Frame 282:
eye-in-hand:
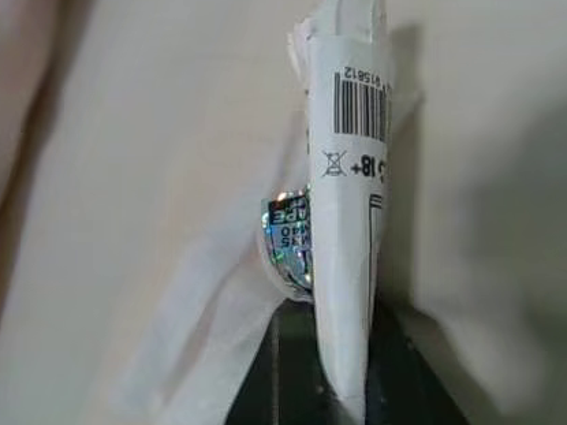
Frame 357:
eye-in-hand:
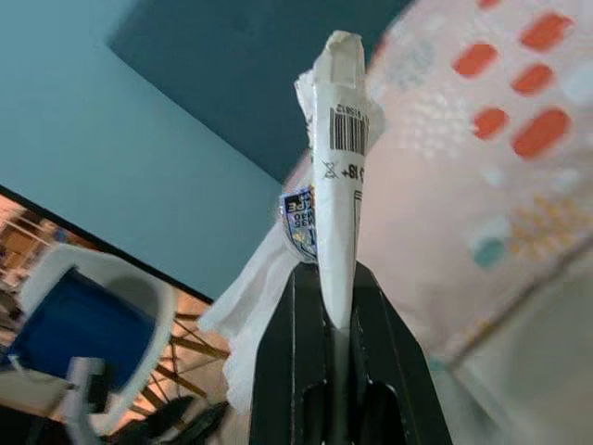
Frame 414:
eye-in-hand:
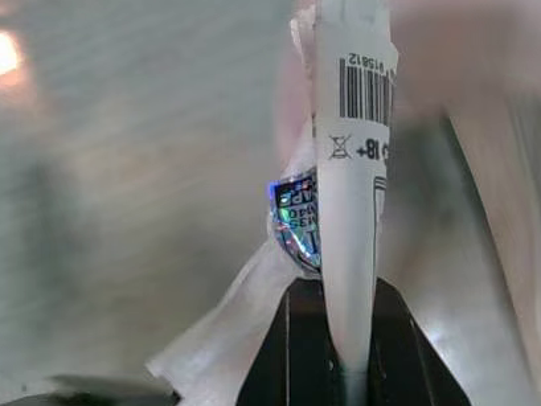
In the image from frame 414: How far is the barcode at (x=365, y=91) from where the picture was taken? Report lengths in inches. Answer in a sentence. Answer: Seen from the camera, the barcode at (x=365, y=91) lies at a depth of 3.3 inches.
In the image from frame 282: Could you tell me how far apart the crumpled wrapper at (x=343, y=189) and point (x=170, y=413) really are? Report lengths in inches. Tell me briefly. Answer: Straight-line distance, the crumpled wrapper at (x=343, y=189) to point (x=170, y=413): 2.3 inches.
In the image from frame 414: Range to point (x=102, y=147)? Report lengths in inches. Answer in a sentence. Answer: Measured from the camera, point (x=102, y=147) is 32.6 inches away.
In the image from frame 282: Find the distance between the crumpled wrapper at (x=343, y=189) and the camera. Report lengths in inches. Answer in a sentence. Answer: The distance from the camera to the crumpled wrapper at (x=343, y=189) comes out to 3.2 inches.
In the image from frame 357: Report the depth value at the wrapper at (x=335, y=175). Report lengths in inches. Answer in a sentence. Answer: The wrapper at (x=335, y=175) sits 3.4 inches from the camera.
